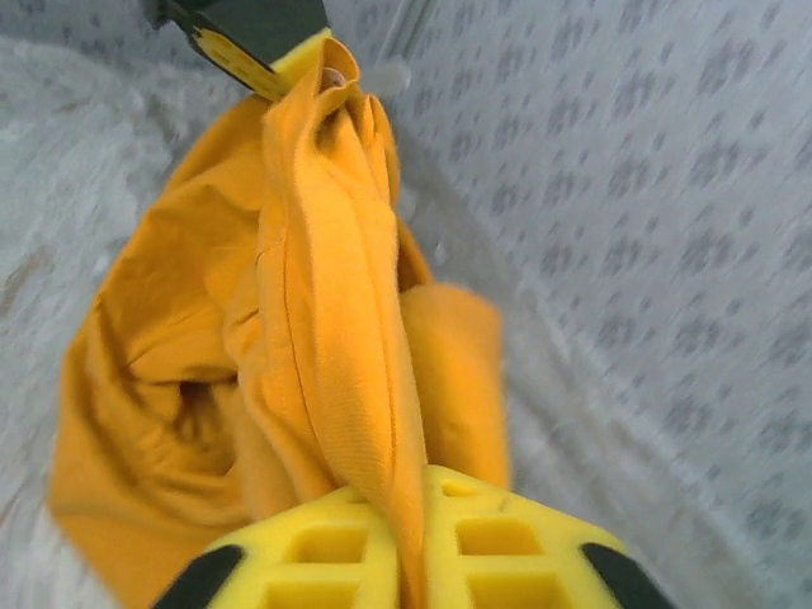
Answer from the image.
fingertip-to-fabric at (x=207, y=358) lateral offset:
left 11.5 centimetres
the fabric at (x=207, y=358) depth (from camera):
28.2 centimetres
